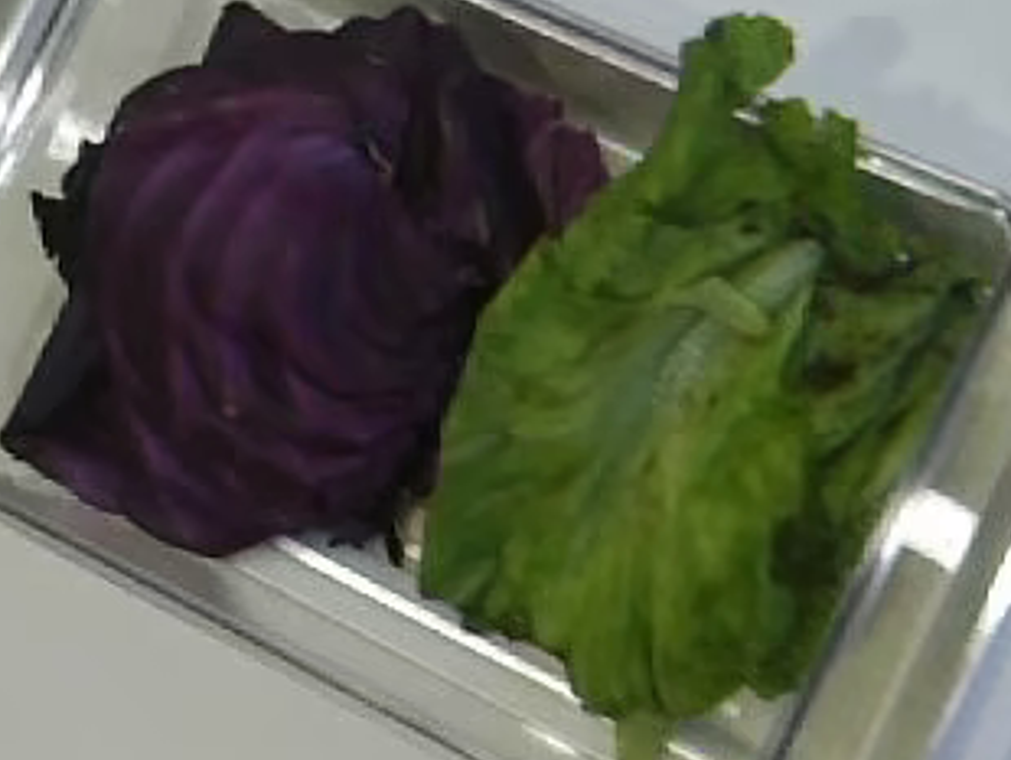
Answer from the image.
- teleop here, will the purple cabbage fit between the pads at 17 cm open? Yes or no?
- Yes.
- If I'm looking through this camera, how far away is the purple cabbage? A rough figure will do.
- 31 cm.
